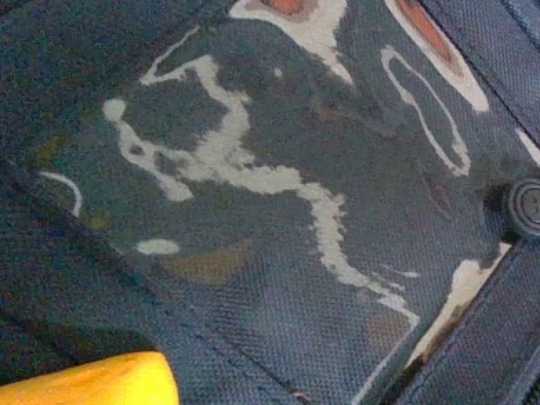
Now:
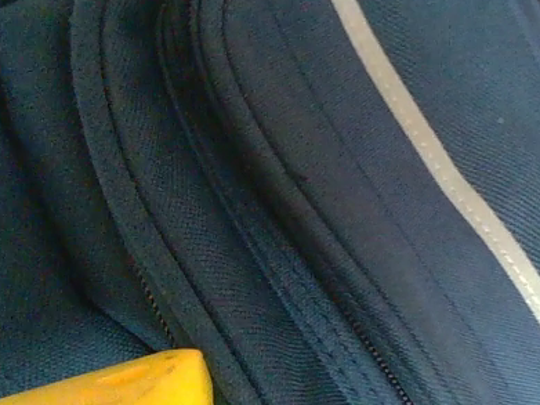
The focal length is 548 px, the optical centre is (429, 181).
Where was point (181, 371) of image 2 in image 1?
on the gripper
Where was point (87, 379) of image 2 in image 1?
on the gripper
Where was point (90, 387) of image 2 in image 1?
on the gripper
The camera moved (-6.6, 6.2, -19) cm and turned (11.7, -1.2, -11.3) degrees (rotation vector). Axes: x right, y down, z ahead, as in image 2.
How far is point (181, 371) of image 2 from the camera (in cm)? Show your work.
Match in image 1: it moves with the camera, so can't triangulate
Estimated depth ≈ 8.4 cm
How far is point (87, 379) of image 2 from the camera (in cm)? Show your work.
Match in image 1: it moves with the camera, so can't triangulate
Estimated depth ≈ 7.9 cm
